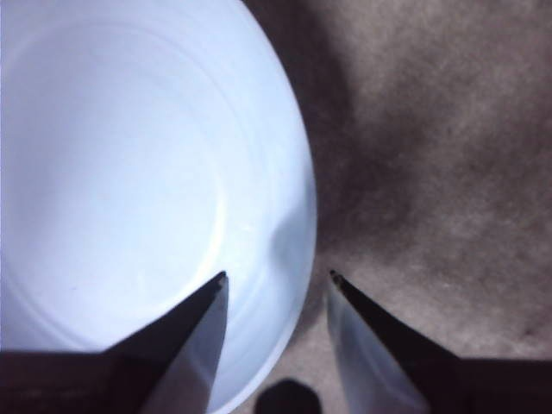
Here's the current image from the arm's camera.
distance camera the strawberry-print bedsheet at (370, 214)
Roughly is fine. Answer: This photo doesn't show any strawberry-print bedsheet.
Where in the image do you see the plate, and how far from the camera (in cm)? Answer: (130, 172), 16 cm
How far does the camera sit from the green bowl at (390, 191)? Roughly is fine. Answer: I can't spot any green bowl.
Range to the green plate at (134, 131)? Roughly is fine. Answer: I don't see the green plate anywhere in the frame.
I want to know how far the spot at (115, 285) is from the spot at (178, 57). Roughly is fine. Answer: Roughly 10 cm.
